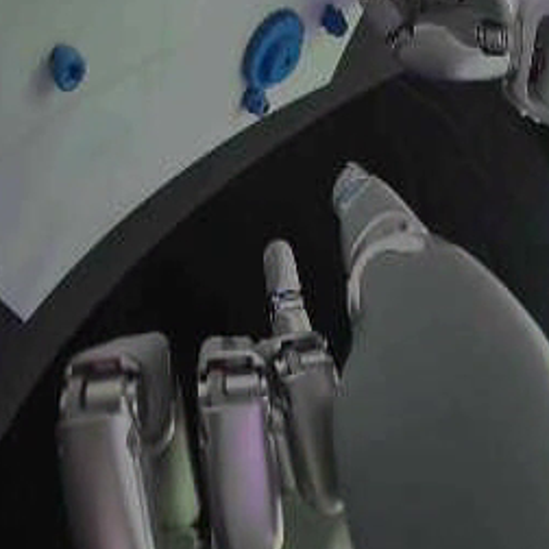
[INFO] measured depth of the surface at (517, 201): 1120 millimetres.
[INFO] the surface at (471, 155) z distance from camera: 1103 millimetres.
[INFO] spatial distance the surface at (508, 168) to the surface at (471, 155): 350 millimetres.
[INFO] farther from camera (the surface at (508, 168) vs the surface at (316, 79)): The surface at (508, 168).
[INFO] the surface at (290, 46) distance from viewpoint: 222 millimetres.
